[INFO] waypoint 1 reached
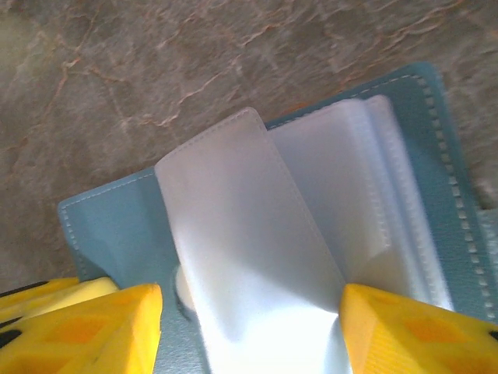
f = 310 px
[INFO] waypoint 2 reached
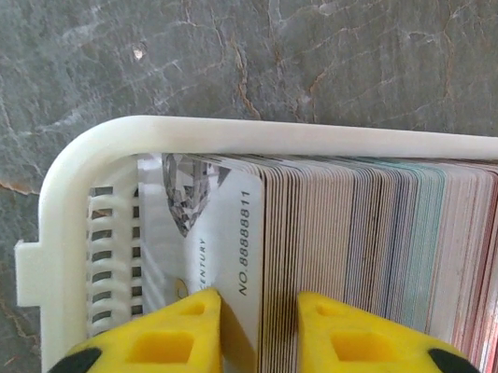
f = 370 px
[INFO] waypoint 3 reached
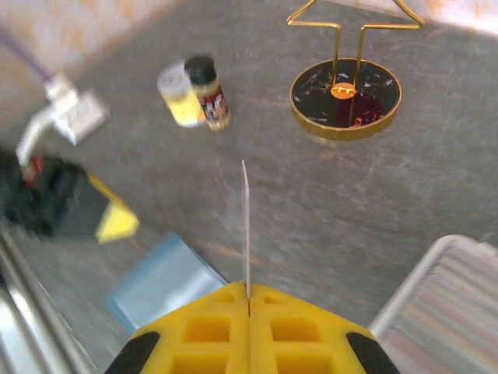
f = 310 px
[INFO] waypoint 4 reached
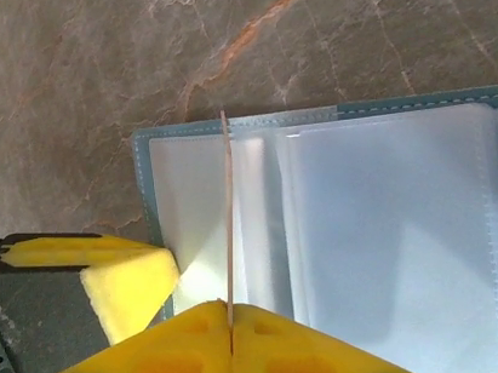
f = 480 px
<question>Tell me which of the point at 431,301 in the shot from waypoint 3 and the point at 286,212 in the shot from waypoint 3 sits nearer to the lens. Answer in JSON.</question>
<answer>{"result": "point at 431,301 in the shot from waypoint 3"}</answer>
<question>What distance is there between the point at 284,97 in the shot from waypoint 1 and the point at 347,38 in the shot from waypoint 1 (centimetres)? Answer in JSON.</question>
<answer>{"result_cm": 2.6}</answer>
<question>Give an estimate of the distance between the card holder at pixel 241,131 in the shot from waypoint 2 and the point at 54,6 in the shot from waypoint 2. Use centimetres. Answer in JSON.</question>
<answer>{"result_cm": 6.7}</answer>
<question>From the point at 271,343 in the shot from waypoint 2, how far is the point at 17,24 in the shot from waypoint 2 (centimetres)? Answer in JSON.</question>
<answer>{"result_cm": 10.8}</answer>
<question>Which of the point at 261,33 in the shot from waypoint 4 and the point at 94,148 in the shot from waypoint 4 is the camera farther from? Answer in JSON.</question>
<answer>{"result": "point at 94,148 in the shot from waypoint 4"}</answer>
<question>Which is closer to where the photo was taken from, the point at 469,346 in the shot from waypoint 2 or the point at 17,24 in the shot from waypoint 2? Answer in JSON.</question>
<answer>{"result": "point at 17,24 in the shot from waypoint 2"}</answer>
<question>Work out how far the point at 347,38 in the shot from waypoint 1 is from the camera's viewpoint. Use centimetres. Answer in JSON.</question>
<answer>{"result_cm": 9.2}</answer>
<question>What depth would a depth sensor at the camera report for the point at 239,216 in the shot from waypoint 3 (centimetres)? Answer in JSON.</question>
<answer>{"result_cm": 37.8}</answer>
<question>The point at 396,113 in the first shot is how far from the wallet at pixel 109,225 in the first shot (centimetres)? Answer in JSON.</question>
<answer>{"result_cm": 12.4}</answer>
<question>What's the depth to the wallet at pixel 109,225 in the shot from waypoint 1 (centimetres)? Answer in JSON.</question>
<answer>{"result_cm": 13.7}</answer>
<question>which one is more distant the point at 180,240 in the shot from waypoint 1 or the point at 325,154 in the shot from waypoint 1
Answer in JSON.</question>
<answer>{"result": "point at 180,240 in the shot from waypoint 1"}</answer>
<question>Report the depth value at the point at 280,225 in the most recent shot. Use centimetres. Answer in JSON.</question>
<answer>{"result_cm": 14.9}</answer>
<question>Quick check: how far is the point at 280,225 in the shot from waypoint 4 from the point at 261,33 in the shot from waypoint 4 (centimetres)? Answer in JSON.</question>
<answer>{"result_cm": 6.2}</answer>
